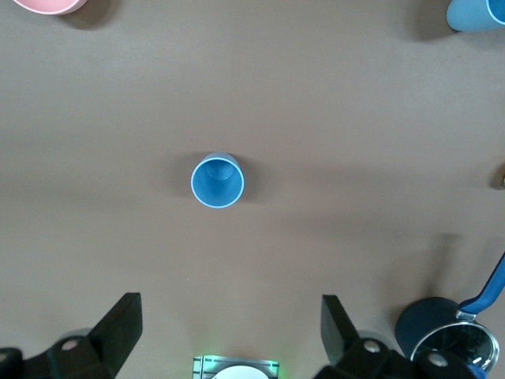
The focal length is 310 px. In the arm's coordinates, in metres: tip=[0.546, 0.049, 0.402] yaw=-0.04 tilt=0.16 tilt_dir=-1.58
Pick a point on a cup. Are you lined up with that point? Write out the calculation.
Cup: at (218, 181)
Where the gripper would land: (244, 161)
Error right in the image ≈ -0.049 m
Error up in the image ≈ -0.033 m
Image right, in the arm's axes = (cos(yaw), sin(yaw)) = (cos(-0.04), sin(-0.04)) = (0.999, -0.040)
Image up, in the arm's axes = (-sin(yaw), cos(yaw)) = (0.040, 0.999)
Move = error right × image right + error up × image up = -0.049 × (0.999, -0.040) + (-0.033) × (0.040, 0.999) = (-0.050, -0.031) m
New position = tip + move = (0.546, 0.049) + (-0.050, -0.031) = (0.496, 0.018) m
Length of the move = √((-0.050)² + (-0.031)²) = 0.059 m
Lined up (within 0.02 m)? 0.059 ≥ 0.02, so no
